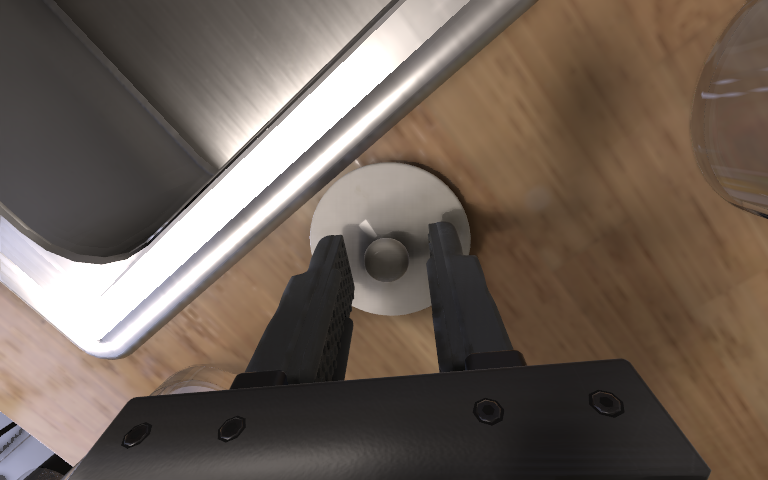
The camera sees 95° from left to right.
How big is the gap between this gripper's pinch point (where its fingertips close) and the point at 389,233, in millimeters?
13

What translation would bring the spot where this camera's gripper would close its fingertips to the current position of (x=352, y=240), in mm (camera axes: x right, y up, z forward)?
(-17, 7, 12)

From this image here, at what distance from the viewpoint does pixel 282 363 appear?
8.6 cm

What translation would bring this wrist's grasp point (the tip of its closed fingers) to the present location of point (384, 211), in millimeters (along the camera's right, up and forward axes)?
(-2, 20, 7)

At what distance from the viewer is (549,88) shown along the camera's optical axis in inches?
6.14

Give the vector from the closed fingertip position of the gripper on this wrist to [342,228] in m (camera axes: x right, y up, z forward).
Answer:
(-0.022, 0.013, 0.012)

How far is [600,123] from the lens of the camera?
159mm

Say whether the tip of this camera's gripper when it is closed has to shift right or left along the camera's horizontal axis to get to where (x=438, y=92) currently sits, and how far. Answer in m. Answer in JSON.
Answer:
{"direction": "right", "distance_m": 0.022}

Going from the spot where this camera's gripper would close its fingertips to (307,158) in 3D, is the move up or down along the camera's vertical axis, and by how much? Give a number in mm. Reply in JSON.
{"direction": "up", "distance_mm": 46}

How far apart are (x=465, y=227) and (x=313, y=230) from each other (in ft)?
0.238

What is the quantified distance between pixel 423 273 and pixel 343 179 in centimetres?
5.8

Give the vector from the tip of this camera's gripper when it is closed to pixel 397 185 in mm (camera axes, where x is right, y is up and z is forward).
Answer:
(4, 32, 6)

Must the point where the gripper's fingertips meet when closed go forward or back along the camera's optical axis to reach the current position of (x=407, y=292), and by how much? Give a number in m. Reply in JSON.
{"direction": "forward", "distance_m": 0.020}

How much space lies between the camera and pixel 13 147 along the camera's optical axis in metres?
0.213

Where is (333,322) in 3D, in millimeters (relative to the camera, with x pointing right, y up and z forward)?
(-17, -27, 117)

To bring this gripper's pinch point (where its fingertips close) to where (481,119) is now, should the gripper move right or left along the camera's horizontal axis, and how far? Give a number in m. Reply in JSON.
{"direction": "right", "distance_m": 0.042}

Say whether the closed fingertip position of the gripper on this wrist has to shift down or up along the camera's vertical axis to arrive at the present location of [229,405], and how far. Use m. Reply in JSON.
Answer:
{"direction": "down", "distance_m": 0.023}

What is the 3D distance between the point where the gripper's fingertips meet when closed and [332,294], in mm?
46

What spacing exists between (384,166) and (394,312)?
7.4 centimetres

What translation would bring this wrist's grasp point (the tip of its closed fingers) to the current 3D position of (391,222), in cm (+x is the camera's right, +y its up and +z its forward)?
(0.1, 1.5, 0.7)
